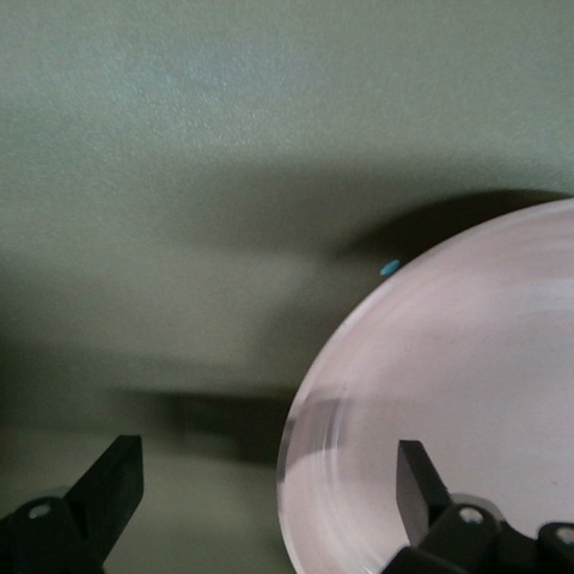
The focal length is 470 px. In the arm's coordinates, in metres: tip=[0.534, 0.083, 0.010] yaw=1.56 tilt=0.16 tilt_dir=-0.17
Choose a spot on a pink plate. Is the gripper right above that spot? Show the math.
Pink plate: pixel (517, 352)
Going straight down, the gripper lands at: (272, 451)
Gap right in the picture ≈ 0.085 m
Gap up in the picture ≈ 0.041 m
Picture right, in the arm's axes = (cos(yaw), sin(yaw)) = (cos(1.56), sin(1.56)) = (0.011, 1.000)
Picture up, in the arm's axes = (-sin(yaw), cos(yaw)) = (-1.000, 0.011)
Move = gap right × picture right + gap up × picture up = 0.085 × (0.011, 1.000) + 0.041 × (-1.000, 0.011) = (-0.040, 0.085) m
New position = tip + move = (0.534, 0.083) + (-0.040, 0.085) = (0.494, 0.168) m
Length of the move = √((-0.040)² + 0.085²) = 0.094 m
Lined up (within 0.02 m)? 0.094 ≥ 0.02, so no
